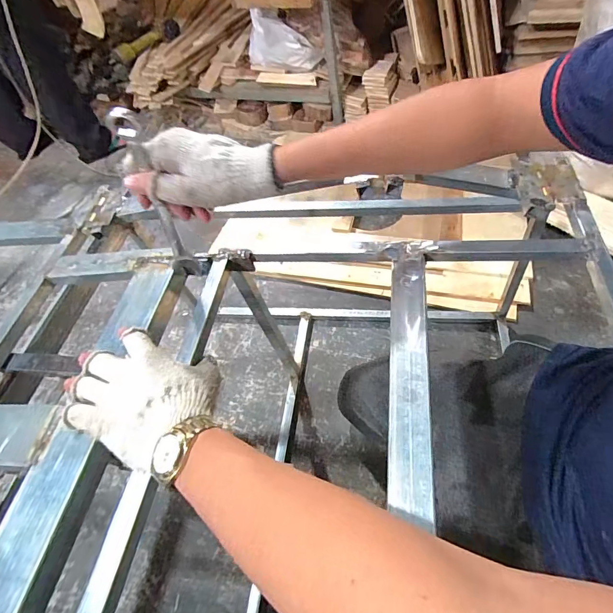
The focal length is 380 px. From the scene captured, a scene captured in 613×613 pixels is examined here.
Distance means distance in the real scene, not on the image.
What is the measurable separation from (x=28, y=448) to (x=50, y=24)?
66.86 inches

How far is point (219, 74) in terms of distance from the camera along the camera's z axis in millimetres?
1340

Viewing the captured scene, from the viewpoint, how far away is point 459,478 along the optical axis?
19.42 inches

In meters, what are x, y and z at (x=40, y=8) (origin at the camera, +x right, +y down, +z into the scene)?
(-0.950, -1.087, 1.409)

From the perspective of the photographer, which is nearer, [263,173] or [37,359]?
[263,173]

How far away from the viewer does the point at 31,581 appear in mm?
358

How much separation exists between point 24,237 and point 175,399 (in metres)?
0.46

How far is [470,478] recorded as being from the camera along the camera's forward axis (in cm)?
48.6

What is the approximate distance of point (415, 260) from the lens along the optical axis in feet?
1.47

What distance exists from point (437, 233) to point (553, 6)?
0.72m

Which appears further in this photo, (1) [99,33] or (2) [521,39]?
(1) [99,33]

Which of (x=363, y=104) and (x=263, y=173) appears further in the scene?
(x=363, y=104)

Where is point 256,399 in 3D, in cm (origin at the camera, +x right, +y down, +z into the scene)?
(-9.9, 19.4, 85.7)

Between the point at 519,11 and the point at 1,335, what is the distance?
1488mm

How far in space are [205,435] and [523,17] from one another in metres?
1.44

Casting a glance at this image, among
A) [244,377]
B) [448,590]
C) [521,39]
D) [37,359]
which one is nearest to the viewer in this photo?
[448,590]

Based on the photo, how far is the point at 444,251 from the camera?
1.485 ft

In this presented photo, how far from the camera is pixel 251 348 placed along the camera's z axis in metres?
0.92

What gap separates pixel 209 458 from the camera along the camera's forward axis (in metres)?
0.30

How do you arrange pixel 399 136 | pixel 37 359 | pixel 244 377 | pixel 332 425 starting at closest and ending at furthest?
pixel 399 136 → pixel 37 359 → pixel 332 425 → pixel 244 377

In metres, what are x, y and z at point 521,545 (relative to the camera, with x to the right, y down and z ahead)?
(0.241, 0.263, 0.420)

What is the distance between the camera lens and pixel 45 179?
1430 mm

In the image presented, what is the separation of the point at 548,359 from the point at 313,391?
480mm
